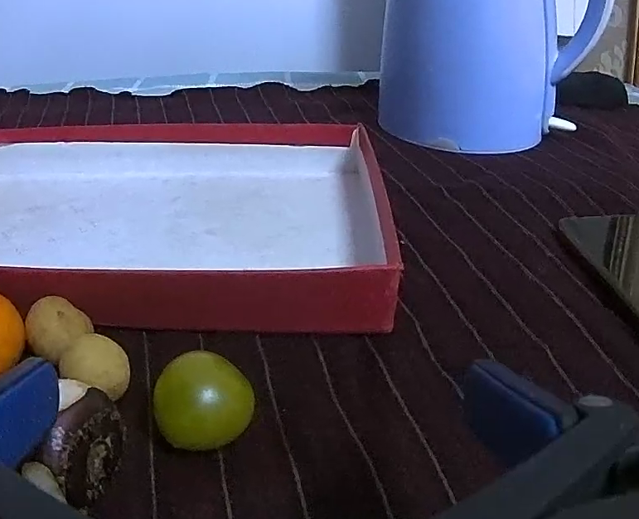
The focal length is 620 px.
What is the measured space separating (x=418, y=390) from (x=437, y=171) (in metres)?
0.242

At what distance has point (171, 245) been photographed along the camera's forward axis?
0.328 meters

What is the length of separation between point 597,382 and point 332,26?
0.790 m

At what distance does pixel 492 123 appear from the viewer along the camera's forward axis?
1.549 feet

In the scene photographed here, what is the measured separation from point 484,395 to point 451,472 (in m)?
0.086

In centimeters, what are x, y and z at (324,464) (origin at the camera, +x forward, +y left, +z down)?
(19.6, -0.2, 6.8)

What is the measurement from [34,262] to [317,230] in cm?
15.9

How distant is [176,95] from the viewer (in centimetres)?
61.1

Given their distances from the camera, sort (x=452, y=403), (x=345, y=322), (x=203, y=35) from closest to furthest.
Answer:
(x=452, y=403) → (x=345, y=322) → (x=203, y=35)

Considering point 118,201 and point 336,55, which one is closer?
point 118,201

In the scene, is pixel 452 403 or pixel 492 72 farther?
pixel 492 72

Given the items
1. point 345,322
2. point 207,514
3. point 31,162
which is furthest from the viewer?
point 31,162

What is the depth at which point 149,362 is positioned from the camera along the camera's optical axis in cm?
24.2

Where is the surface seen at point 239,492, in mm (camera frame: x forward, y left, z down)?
(184, 24, 74)

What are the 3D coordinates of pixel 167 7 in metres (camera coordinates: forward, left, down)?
(0.895, 0.237, -0.396)

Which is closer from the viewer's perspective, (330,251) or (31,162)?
(330,251)

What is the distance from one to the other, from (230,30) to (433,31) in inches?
21.25

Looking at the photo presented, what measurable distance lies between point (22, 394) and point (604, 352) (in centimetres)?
22.9

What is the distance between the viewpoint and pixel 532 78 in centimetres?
46.8

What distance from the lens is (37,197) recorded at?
379 millimetres

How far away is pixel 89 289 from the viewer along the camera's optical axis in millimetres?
246

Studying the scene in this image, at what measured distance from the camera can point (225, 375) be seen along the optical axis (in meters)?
0.199

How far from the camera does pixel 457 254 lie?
32.8 centimetres
